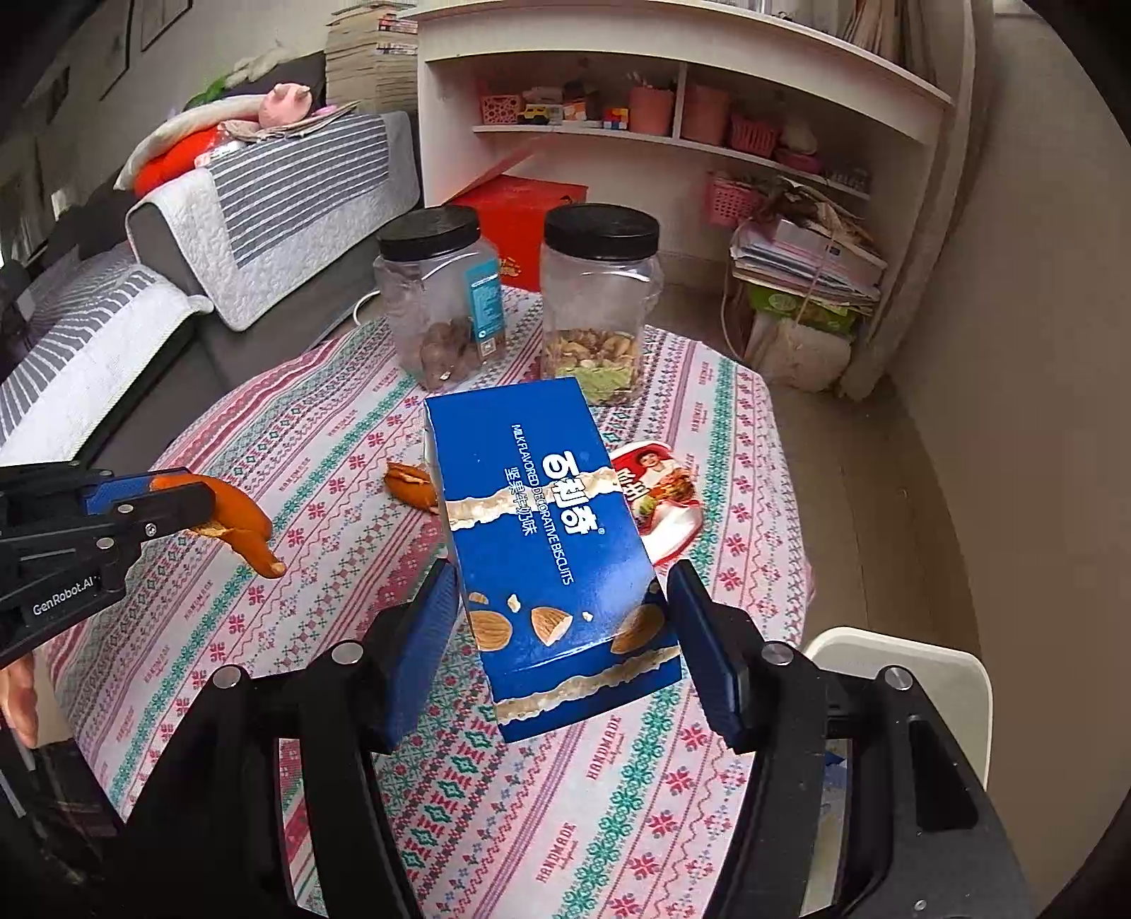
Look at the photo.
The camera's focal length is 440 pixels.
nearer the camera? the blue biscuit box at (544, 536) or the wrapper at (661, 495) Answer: The blue biscuit box
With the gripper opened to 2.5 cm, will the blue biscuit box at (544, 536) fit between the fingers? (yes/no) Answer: No
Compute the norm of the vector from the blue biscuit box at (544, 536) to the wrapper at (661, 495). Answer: 17.2 cm
